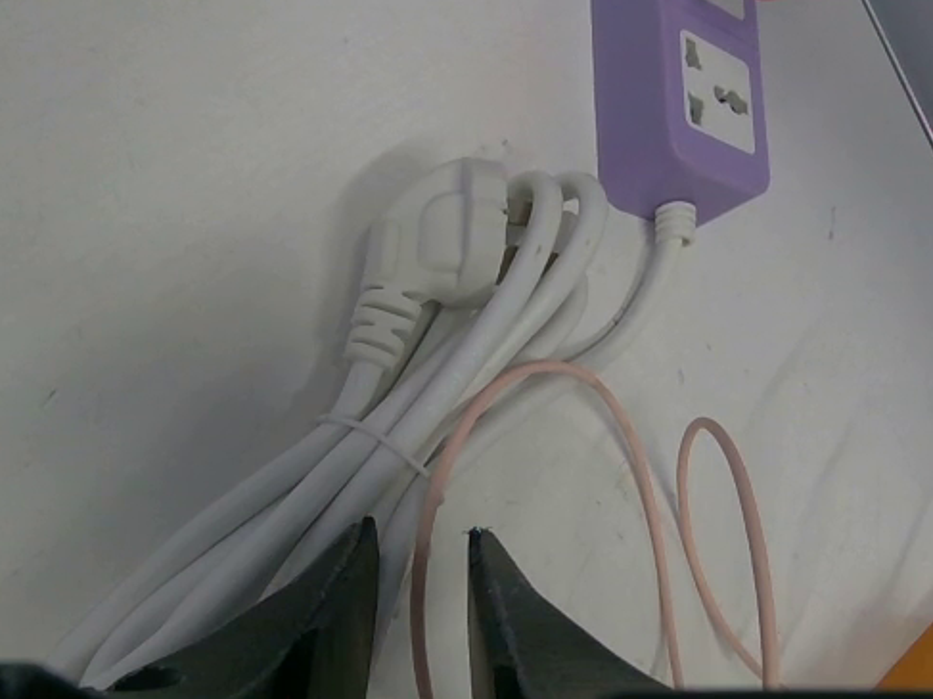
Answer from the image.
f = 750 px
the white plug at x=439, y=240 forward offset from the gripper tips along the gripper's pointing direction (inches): 2.5
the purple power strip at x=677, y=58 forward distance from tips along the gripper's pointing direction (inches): 6.3
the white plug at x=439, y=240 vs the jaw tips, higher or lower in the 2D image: higher
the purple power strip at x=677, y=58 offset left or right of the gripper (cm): right by 7.3
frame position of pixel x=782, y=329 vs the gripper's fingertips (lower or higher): higher
